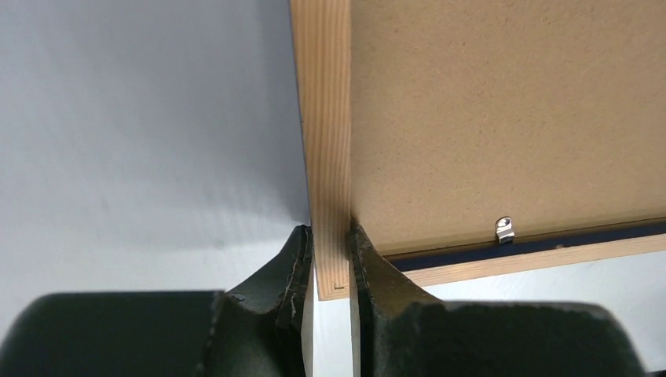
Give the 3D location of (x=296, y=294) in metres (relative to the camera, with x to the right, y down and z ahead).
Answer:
(-0.008, 0.023, 0.075)

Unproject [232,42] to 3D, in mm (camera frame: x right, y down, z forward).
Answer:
(-31, -45, 102)

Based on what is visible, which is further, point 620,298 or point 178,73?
point 620,298

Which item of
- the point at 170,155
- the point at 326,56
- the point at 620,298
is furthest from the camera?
the point at 620,298

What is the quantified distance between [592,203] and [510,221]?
0.148ft

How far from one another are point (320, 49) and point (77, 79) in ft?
0.246

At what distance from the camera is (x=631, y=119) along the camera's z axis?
0.465 ft

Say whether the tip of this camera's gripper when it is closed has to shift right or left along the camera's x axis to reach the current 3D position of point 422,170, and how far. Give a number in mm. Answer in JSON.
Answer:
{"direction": "right", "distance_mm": 38}

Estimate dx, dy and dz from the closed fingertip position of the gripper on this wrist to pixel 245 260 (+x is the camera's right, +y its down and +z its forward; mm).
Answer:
(-41, 16, 17)

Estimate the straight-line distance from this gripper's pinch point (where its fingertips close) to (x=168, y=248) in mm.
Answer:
74

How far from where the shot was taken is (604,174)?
0.157 m

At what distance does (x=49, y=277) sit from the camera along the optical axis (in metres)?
0.155

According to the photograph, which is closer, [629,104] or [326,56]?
[326,56]

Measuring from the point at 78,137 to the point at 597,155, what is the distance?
0.210 meters

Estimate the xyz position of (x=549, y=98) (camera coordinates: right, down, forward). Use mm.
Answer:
(85, -36, 129)

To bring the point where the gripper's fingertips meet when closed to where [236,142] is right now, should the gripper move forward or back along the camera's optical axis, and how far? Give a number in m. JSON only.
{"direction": "back", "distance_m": 0.025}

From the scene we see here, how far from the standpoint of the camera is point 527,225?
0.552ft

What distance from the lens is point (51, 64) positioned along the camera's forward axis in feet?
0.324

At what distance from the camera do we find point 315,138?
11.5 cm

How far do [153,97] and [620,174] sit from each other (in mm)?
205

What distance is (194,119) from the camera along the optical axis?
11.6 cm

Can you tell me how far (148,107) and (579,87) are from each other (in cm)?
15.9

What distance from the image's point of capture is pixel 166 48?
0.330 feet

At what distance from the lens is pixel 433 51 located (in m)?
0.112

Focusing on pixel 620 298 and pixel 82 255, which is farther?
pixel 620 298

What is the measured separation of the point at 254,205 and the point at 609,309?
11.30 inches

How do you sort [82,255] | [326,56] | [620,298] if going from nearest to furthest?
[326,56], [82,255], [620,298]
